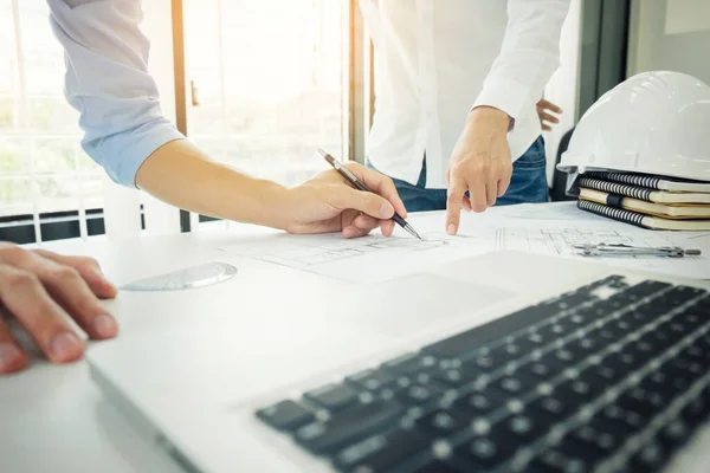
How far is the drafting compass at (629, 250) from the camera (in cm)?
63.7
